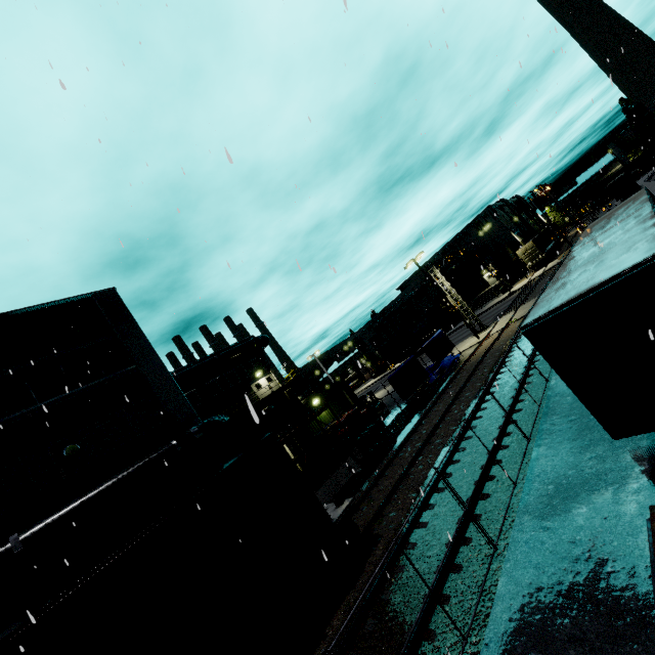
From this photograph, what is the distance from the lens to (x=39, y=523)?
31.9 ft

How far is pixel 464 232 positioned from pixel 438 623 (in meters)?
84.8

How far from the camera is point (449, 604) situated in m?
6.75

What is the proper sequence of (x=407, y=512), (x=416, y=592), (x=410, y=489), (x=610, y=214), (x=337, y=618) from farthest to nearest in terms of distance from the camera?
1. (x=610, y=214)
2. (x=410, y=489)
3. (x=407, y=512)
4. (x=337, y=618)
5. (x=416, y=592)

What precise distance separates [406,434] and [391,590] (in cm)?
1188

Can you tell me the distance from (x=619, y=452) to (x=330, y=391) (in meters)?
23.1

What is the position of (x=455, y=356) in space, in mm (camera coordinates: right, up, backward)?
(11943, -2712, -30453)

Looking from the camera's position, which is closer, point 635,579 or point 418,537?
point 635,579

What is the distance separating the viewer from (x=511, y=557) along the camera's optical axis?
6.96 m

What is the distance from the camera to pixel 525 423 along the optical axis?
11328 millimetres

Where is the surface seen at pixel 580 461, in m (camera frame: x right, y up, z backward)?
(6.62, -3.49, -8.56)

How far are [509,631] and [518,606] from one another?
48 centimetres

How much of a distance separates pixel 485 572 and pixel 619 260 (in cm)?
699

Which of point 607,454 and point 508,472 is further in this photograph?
point 508,472

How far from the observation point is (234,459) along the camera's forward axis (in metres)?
10.0

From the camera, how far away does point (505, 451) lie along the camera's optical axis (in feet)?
34.3

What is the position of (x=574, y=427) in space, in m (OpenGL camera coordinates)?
(7.54, -3.04, -9.99)

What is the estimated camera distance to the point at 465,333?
43.5 metres

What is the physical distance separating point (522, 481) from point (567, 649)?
13.7 ft

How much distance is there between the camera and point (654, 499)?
6.34 metres

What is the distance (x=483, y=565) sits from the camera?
7145 mm

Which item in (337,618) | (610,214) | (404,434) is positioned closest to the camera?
(337,618)

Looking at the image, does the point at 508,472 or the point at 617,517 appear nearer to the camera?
the point at 617,517
